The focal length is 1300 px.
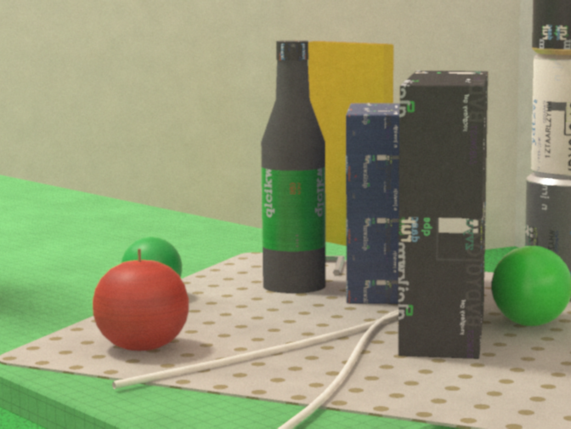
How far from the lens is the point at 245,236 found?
149.2cm

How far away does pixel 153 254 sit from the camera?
1166mm

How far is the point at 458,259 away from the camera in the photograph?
3.212 feet

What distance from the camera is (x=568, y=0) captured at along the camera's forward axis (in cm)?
111.6

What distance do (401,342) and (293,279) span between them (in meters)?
0.224

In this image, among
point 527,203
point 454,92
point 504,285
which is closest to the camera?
point 454,92

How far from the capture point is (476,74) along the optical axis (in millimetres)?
1065

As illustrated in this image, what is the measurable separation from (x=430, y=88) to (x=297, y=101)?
24.8 cm

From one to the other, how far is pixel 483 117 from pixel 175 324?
28.3 cm

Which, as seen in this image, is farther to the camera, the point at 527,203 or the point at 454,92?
the point at 527,203

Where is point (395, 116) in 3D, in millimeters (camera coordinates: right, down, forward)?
(96, -86, 1132)

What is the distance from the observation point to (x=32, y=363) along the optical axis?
0.994 meters

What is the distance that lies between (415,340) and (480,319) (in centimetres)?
5.2

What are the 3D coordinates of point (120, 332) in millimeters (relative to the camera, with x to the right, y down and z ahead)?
(-126, 90, 995)

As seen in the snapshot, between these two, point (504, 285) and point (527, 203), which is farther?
point (527, 203)

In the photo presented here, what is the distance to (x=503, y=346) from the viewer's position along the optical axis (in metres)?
1.023

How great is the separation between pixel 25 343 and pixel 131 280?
4.88 inches

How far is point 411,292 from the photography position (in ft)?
3.247

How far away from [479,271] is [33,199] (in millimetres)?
924

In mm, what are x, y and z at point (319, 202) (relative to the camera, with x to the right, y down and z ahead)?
(32, -11, 1203)

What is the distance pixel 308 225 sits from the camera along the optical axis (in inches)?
47.13

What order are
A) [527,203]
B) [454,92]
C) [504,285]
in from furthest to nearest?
[527,203] > [504,285] > [454,92]

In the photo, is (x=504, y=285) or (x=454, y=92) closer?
(x=454, y=92)
